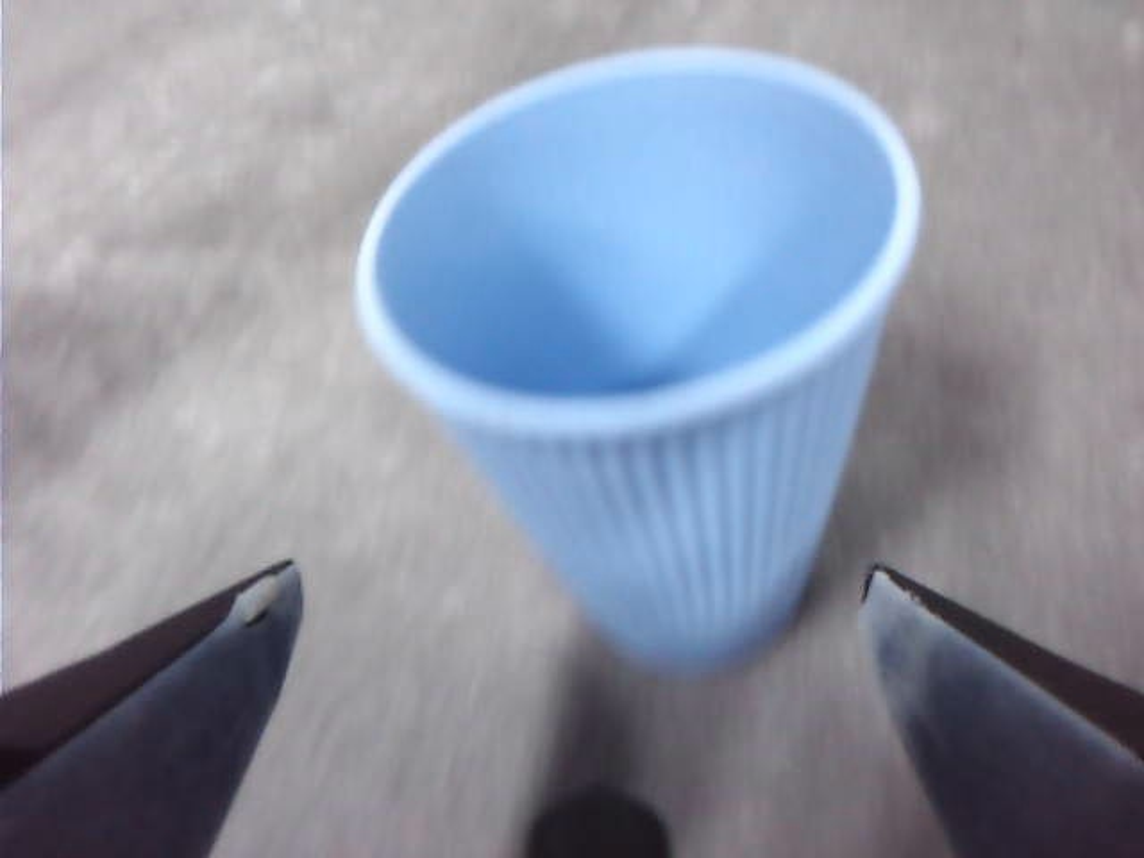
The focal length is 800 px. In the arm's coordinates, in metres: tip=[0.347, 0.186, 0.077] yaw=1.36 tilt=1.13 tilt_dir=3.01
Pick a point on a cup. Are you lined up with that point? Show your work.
Cup: at (644, 358)
Going straight down, the gripper lands at: (585, 582)
Error right in the image ≈ 0.012 m
Error up in the image ≈ 0.064 m
Image right, in the arm's axes = (cos(yaw), sin(yaw)) = (cos(1.36), sin(1.36)) = (0.209, 0.978)
Image up, in the arm's axes = (-sin(yaw), cos(yaw)) = (-0.978, 0.209)
Move = error right × image right + error up × image up = 0.012 × (0.209, 0.978) + 0.064 × (-0.978, 0.209) = (-0.060, 0.025) m
Goal = tip + move = (0.347, 0.186) + (-0.060, 0.025) = (0.287, 0.211) m
Distance to move = √((-0.060)² + 0.025²) = 0.065 m
Lined up (within 0.02 m)? 0.065 ≥ 0.02, so no
